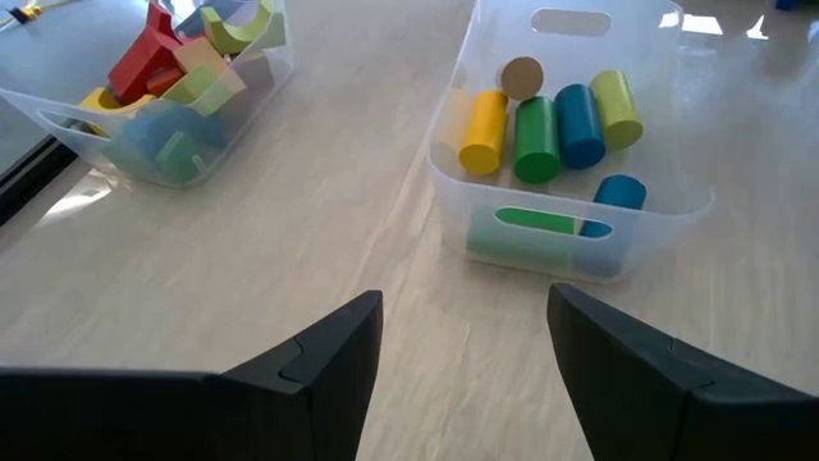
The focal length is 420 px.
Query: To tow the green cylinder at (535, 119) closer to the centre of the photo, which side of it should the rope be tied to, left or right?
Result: left
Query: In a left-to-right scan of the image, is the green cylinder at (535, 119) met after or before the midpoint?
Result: after
